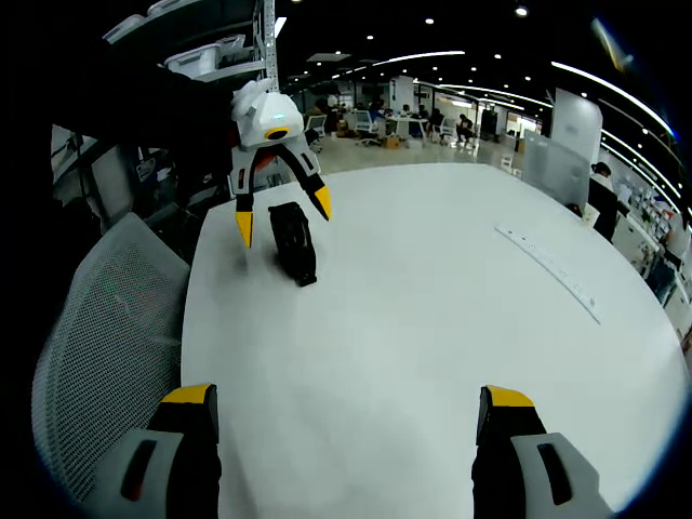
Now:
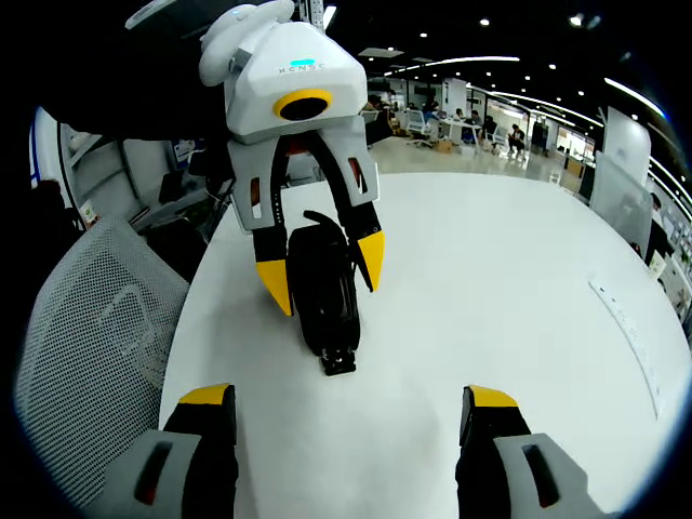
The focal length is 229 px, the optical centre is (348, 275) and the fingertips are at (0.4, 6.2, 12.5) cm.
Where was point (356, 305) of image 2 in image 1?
[311, 243]
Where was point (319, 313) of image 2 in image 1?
[285, 245]
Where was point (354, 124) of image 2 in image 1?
[299, 138]
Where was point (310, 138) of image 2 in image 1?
[278, 148]
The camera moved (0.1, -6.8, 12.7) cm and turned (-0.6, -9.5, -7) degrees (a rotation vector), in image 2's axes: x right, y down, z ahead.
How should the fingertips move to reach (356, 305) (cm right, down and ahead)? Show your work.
Same point in image 1: (311, 243)
Lens distortion: small
Without the rotation = (311, 243) rotated by (0.6, 9.5, 7) degrees = (353, 239)
Shift in y = 239 − 305 = -66 px
Pixels from centre = 239 − 275 = -36 px
Depth = (focal length × move down − pixels from centre × move ahead) ÷ shift = (229 × (-6.8) − (-36) × 12.7) ÷ (-66) = (-1557.2 − (-457.2)) ÷ (-66) = -1100 ÷ (-66) = 16.7 cm
Right of the camera = (x − centre x) × depth ÷ focal length = (356 − 348) × 16.7 ÷ 229 = 0.6 cm
Down from the camera = (y − centre y) × depth ÷ focal length = (305 − 275) × 16.7 ÷ 229 = 2.2 cm
From the fingertips = (right, down, depth) − fingertips = (0.6, 2.2, 16.7) − (0.4, 6.2, 12.5) = (0.2, -4.0, 4.2) cm
Between the fingers? no
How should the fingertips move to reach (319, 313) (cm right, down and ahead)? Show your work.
Same point in image 1: (285, 245)
Lens distortion: small
Without the rotation = (285, 245) rotated by (0.6, 9.5, 7) degrees = (328, 239)
Shift in y = 239 − 313 = -74 px
Pixels from centre = 239 − 275 = -36 px
Depth = (focal length × move down − pixels from centre × move ahead) ÷ shift = (229 × (-6.8) − (-36) × 12.7) ÷ (-74) = (-1557.2 − (-457.2)) ÷ (-74) = -1100 ÷ (-74) = 14.9 cm
Right of the camera = (x − centre x) × depth ÷ focal length = (319 − 348) × 14.9 ÷ 229 = -1.9 cm
Down from the camera = (y − centre y) × depth ÷ focal length = (313 − 275) × 14.9 ÷ 229 = 2.5 cm
From the fingertips = (right, down, depth) − fingertips = (-1.9, 2.5, 14.9) − (0.4, 6.2, 12.5) = (-2.3, -3.7, 2.4) cm
Between the fingers? no
